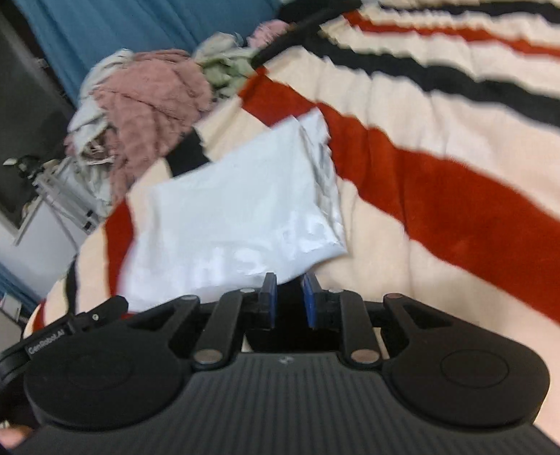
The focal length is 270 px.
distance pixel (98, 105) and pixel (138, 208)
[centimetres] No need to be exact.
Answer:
79
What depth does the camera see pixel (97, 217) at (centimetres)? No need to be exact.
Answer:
131
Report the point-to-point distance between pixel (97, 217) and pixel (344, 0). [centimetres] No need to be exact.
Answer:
181
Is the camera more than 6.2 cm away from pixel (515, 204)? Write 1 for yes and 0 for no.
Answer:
1
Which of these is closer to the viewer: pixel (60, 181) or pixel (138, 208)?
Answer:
pixel (138, 208)
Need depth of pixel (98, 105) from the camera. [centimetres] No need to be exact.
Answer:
85
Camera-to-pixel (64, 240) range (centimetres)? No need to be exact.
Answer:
138
